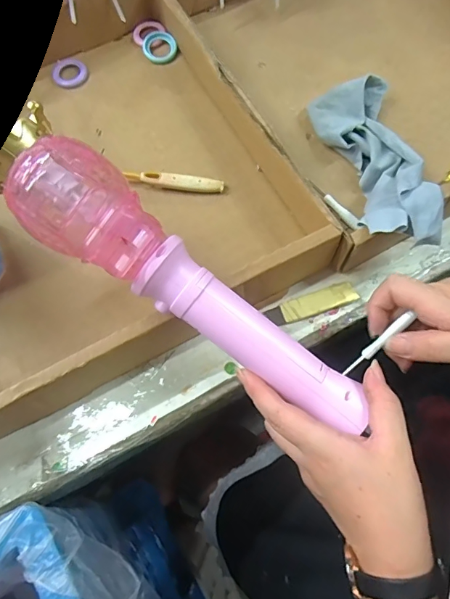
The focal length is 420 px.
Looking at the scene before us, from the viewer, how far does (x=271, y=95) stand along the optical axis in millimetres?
452

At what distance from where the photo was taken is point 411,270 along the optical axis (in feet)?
1.260

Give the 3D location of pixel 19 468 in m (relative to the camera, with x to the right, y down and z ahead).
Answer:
(-0.163, 0.134, 0.336)

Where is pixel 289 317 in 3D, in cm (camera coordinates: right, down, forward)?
(5.6, 1.6, 36.8)

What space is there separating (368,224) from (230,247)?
123 mm

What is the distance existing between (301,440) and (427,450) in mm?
150

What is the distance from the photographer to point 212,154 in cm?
42.9

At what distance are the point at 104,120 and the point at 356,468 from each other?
15.86 inches

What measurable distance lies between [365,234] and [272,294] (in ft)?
0.303

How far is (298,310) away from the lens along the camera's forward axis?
369mm

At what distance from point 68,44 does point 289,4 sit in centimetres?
25.5

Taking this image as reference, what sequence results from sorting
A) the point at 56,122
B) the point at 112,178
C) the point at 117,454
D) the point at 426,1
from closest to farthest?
the point at 112,178
the point at 117,454
the point at 56,122
the point at 426,1

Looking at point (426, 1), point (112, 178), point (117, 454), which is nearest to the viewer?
point (112, 178)

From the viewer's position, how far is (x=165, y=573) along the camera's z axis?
1.824 feet

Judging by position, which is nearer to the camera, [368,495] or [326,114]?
[368,495]

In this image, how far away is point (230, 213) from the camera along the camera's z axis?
40.4 centimetres

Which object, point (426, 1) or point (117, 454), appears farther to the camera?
point (426, 1)

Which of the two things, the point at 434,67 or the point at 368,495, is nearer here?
the point at 368,495

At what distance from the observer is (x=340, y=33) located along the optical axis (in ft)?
1.567

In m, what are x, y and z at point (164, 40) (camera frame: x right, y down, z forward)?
(-0.068, -0.290, 0.474)

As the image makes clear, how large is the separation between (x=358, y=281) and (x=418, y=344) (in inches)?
4.11

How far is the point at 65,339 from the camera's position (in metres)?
0.365

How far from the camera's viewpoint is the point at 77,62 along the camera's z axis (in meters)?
0.471
